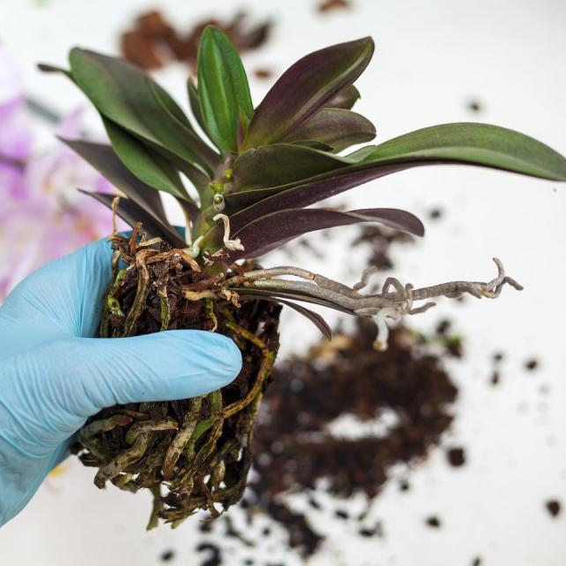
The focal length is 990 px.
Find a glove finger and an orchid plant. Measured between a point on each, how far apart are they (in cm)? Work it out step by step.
Glove finger: pixel (153, 367), depth ≈ 37.3 cm
Orchid plant: pixel (240, 230), depth ≈ 38.4 cm
Difference across the image ≈ 6.2 cm
Depth difference = 38.4 − 37.3 = 1.1 cm
Distance = √(difference across the image² + depth difference²) = √(6.2² + 1.1²) = 6.3 cm
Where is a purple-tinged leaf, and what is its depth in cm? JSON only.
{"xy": [311, 221], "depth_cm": 36.6}
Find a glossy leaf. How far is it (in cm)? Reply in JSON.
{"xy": [409, 157], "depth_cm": 33.0}
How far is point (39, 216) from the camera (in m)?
0.55
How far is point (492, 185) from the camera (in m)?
0.63
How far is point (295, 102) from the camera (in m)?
0.37
